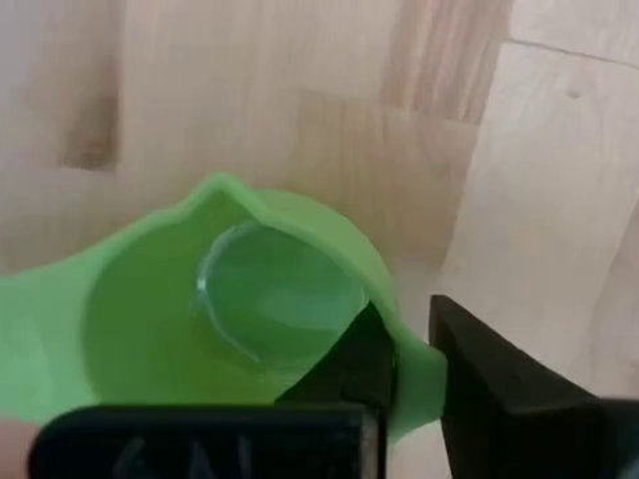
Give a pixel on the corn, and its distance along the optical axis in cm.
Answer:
No corn in view, so I can't say.
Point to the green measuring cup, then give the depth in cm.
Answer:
(241, 306), 12.7cm
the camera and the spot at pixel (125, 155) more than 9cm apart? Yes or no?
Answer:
Yes.
